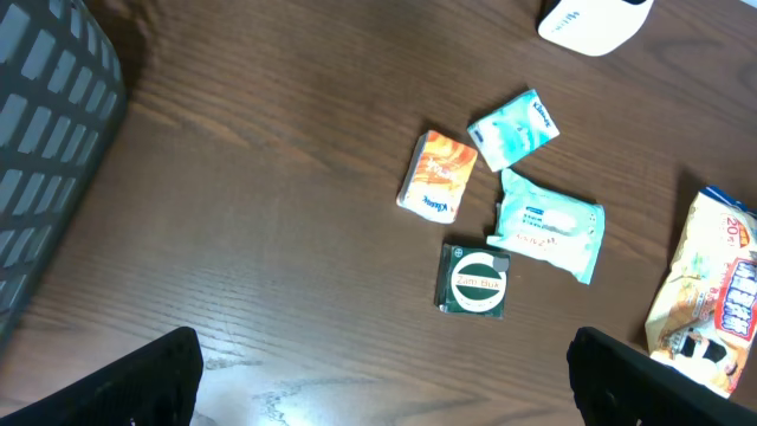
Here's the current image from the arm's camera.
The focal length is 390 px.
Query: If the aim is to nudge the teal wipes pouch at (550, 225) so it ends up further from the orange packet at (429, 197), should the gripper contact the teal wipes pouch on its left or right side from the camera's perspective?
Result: left
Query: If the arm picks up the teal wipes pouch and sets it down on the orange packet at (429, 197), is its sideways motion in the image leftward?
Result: yes
